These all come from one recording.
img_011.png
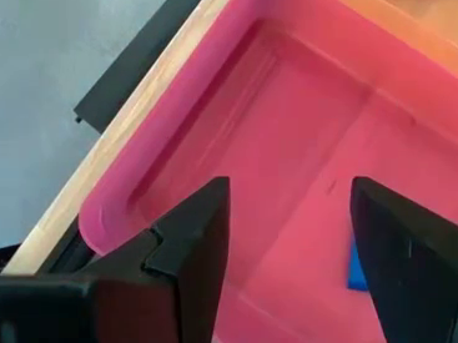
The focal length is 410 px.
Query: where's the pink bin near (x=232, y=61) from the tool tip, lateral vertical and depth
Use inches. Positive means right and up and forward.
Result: [-1.2, 0.0, 7.4]
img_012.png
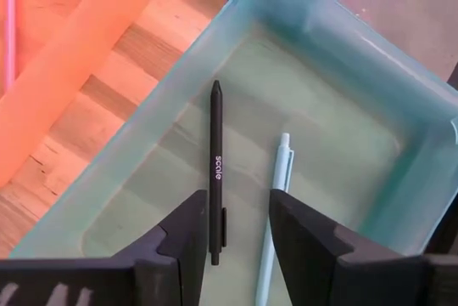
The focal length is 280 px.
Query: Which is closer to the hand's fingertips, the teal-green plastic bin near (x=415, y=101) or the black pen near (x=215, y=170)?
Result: black pen
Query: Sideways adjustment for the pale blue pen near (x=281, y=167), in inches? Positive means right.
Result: 1.7
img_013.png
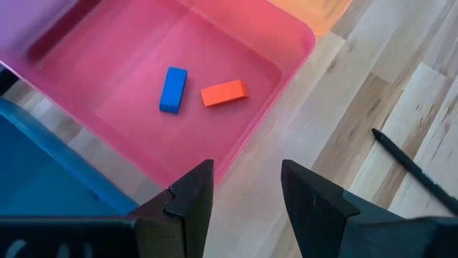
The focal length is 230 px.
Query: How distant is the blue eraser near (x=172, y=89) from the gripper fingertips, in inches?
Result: 6.7
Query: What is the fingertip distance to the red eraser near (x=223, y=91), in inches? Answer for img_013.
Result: 6.1
